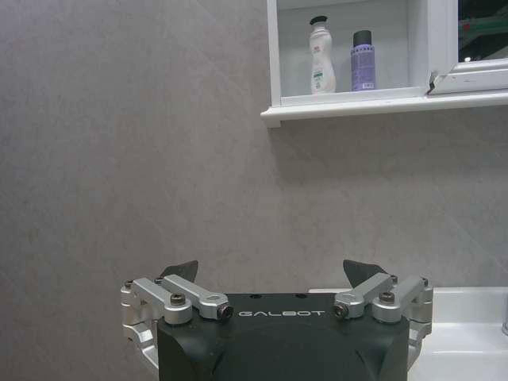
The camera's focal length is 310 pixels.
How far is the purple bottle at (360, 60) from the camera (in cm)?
57.8
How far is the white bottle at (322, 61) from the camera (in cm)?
57.9
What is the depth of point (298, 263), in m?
0.701
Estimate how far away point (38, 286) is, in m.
0.794
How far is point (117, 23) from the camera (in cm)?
70.7
